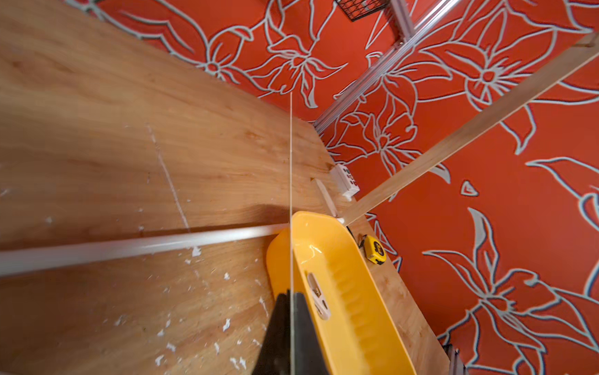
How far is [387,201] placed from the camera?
752 millimetres

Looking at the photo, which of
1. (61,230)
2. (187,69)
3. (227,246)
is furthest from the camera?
(187,69)

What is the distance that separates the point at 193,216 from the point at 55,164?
0.420 feet

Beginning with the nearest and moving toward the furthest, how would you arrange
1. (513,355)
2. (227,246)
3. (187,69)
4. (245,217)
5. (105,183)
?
(105,183) → (227,246) → (245,217) → (187,69) → (513,355)

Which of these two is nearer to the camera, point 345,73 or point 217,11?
point 217,11

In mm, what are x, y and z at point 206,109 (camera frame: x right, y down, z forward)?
(-168, -133, 404)

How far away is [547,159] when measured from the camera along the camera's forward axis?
0.55 m

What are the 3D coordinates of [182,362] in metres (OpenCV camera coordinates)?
(-0.096, 0.133, 0.193)

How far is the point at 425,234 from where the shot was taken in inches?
27.08

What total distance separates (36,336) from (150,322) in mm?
65

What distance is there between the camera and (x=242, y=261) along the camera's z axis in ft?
0.95

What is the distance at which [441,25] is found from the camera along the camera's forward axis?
2.236 feet

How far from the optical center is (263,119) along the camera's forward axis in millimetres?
557

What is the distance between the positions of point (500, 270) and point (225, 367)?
671 mm

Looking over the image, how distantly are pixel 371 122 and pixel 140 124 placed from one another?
2.267ft

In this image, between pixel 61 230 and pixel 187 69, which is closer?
pixel 61 230

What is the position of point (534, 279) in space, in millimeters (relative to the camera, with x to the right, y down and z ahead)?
(533, 193, 559)

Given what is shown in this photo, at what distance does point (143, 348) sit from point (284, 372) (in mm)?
178

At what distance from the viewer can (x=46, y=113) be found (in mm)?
209

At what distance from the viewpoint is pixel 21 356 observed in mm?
136

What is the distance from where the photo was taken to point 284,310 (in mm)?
84

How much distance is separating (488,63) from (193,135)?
2.472ft

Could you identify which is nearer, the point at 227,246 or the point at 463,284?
the point at 227,246
